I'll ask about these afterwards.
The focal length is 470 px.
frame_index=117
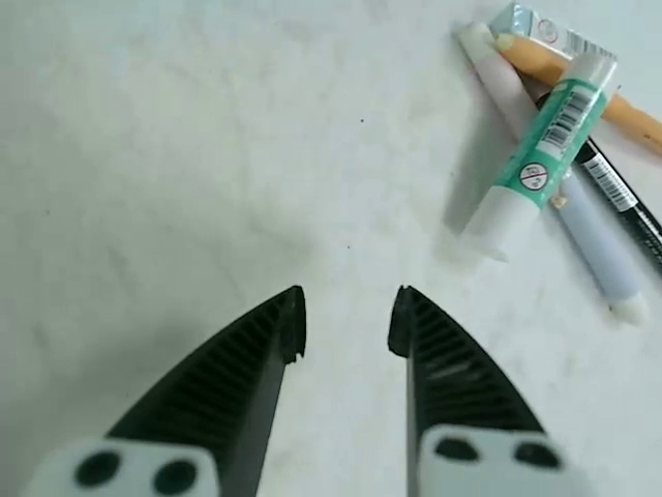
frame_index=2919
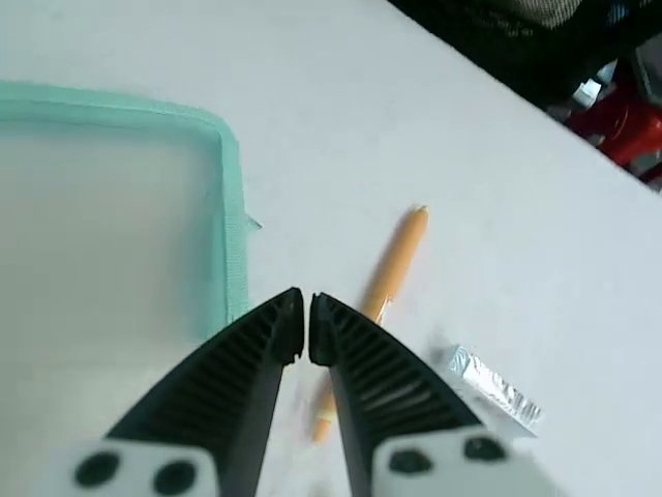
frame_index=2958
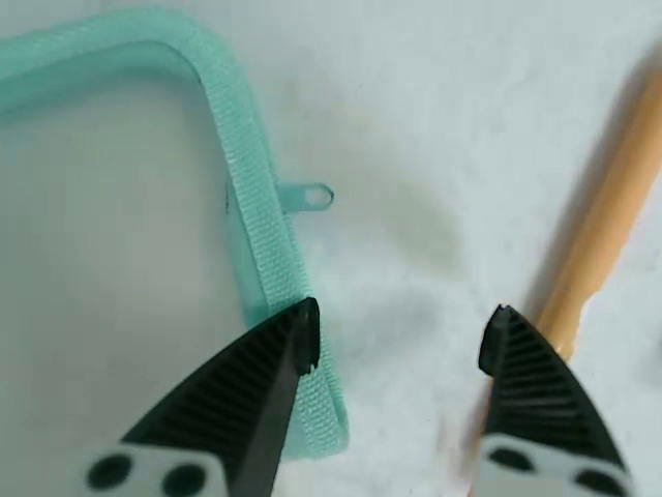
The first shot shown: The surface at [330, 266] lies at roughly 159 mm from the camera.
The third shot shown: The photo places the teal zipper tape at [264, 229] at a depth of 134 mm.
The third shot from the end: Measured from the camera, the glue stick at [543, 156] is 168 mm away.
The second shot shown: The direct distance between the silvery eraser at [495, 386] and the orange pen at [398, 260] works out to 107 mm.
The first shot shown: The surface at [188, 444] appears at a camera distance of 80 mm.
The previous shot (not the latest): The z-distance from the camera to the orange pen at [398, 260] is 325 mm.
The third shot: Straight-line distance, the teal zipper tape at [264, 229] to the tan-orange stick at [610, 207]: 103 mm.
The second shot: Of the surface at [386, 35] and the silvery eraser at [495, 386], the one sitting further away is the surface at [386, 35].
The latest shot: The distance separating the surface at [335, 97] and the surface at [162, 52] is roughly 50 mm.
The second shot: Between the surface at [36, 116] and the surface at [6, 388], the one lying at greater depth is the surface at [36, 116].
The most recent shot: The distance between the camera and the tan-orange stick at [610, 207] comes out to 140 mm.
